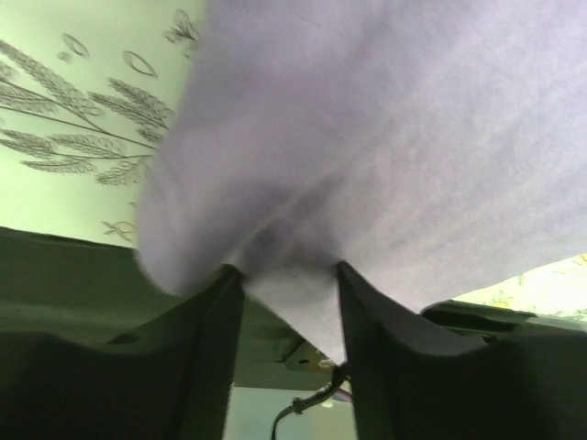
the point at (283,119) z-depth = 9.4 cm.
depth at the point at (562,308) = 19.9 cm.
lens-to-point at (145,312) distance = 16.1 cm.
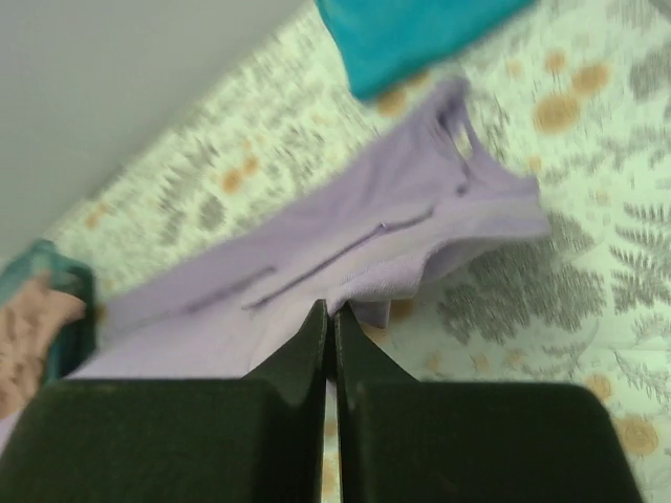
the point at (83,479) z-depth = 2.9 cm.
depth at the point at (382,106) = 49.6 cm.
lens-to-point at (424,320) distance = 41.8 cm.
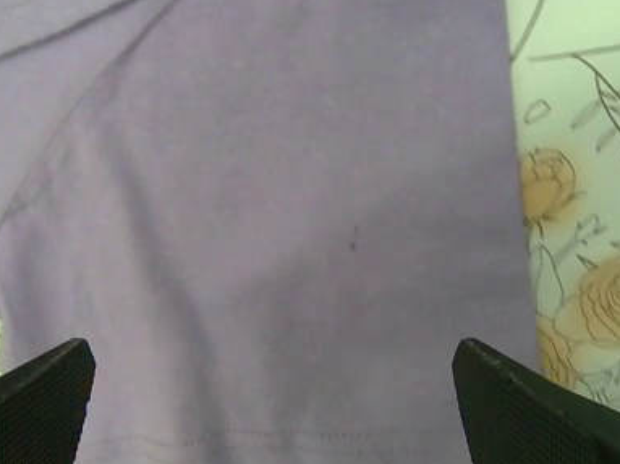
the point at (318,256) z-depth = 19.9 cm.
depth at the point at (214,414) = 22.4 cm.
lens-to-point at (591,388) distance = 18.5 cm.
